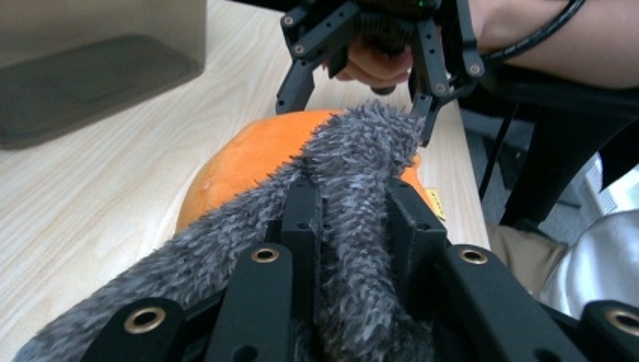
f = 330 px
As seen in the photo, which lies farther from the camera: the cloth located at (354,219) or the plush located at (249,162)?
[1] the cloth [2] the plush

[2]

Who's farther from the camera here, the surface at (562,287) or the surface at (145,222)?
[1] the surface at (145,222) [2] the surface at (562,287)

[2]

Let me know the depth of the surface at (107,216).
[1] 21 cm [2] 38 cm [3] 12 cm [4] 67 cm

[1]

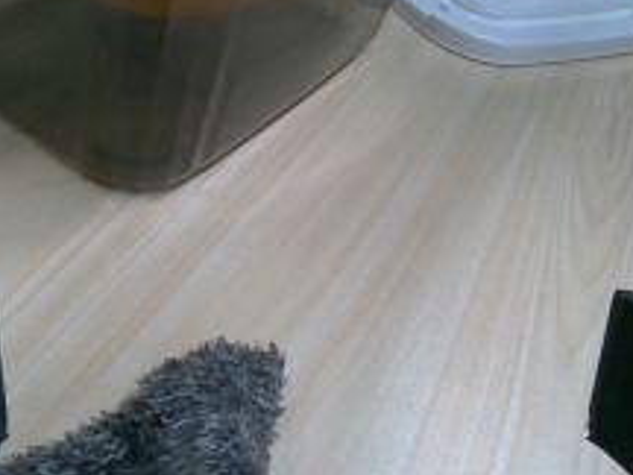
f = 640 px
As seen in the photo, which lies farther from the camera: the tub located at (121,80) or the surface at (71,153)?
[1] the tub located at (121,80) [2] the surface at (71,153)

[2]

Who's farther from the camera here, the surface at (347,455) or the surface at (344,227)?
[1] the surface at (347,455) [2] the surface at (344,227)

[2]

Let me know the depth of the surface at (423,221).
[1] 11 cm [2] 16 cm [3] 25 cm

[3]

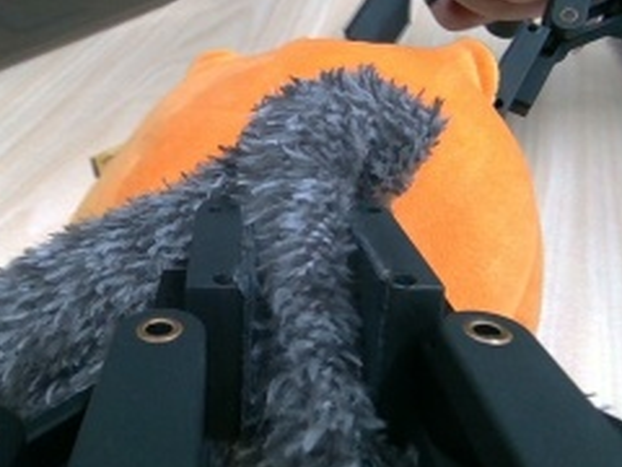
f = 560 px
As seen in the photo, which lies farther from the camera: the grey fuzzy cloth located at (322,136) or the orange plush located at (478,203)?
[1] the grey fuzzy cloth [2] the orange plush

[2]

Who's farther from the camera here, the surface at (58,224) or the surface at (418,29)?
[1] the surface at (58,224) [2] the surface at (418,29)

[2]

Let me know the depth of the surface at (94,79).
[1] 29 cm [2] 45 cm

[1]

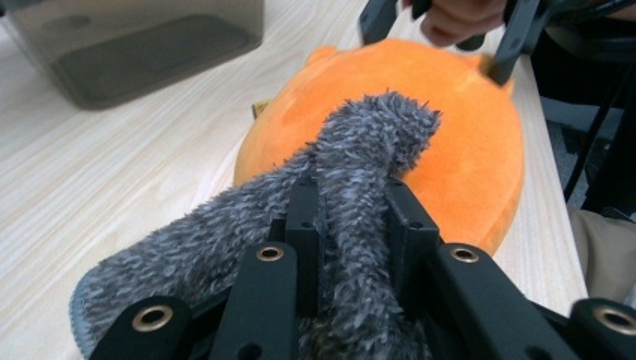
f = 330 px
As seen in the photo, which lies farther from the camera: the surface at (96,66) or the plush located at (450,150)?
[1] the plush located at (450,150) [2] the surface at (96,66)

[2]

Who's farther from the camera here, the surface at (354,42) or the surface at (282,266)?
[1] the surface at (282,266) [2] the surface at (354,42)

[2]

Let me know the depth of the surface at (345,119).
[1] 7 cm [2] 15 cm [3] 24 cm [4] 10 cm

[4]

